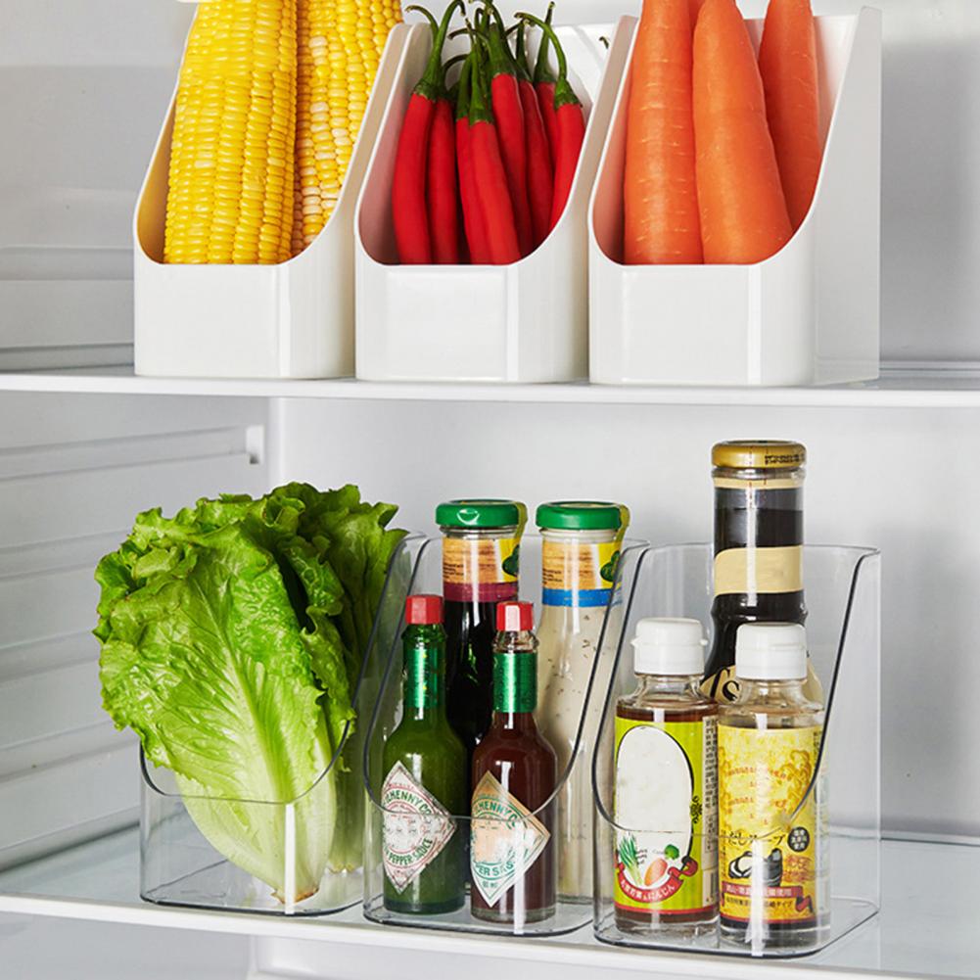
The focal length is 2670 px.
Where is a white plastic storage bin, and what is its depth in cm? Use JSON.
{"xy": [771, 293], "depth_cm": 110.2}
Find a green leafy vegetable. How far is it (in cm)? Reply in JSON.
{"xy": [251, 666], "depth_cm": 119.4}
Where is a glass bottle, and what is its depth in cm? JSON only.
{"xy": [575, 663], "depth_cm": 118.8}
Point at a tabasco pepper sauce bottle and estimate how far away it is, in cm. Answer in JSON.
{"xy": [514, 787], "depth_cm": 115.6}
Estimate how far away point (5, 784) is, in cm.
126.6
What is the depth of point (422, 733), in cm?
117.5
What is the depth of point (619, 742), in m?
1.14
